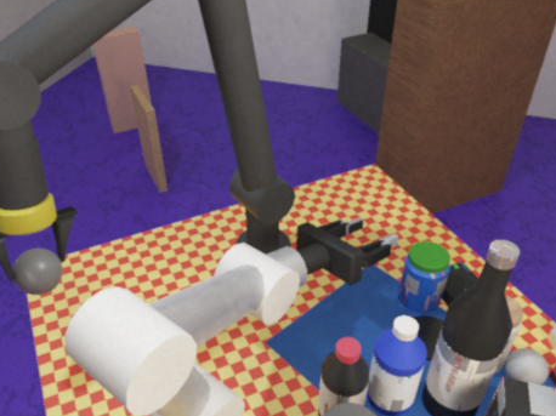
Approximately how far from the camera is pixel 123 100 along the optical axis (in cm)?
271.7

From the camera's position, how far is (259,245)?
968 millimetres

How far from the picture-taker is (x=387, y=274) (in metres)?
0.985

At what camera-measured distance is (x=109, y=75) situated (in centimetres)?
261.7

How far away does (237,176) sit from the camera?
0.921m

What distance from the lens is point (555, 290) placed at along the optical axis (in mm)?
1935

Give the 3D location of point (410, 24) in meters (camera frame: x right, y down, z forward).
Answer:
(0.439, -0.607, 1.819)

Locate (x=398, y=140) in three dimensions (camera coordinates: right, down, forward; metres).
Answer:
(0.454, -0.256, 2.058)

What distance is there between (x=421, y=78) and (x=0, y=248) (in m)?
1.524

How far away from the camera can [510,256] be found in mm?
587

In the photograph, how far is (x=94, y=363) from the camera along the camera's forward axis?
474 millimetres

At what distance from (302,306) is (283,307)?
0.503 feet

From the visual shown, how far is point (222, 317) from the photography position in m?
0.616

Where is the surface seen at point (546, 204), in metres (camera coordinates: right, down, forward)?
(1.131, -0.014, 2.322)

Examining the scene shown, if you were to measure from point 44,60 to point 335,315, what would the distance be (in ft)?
1.937
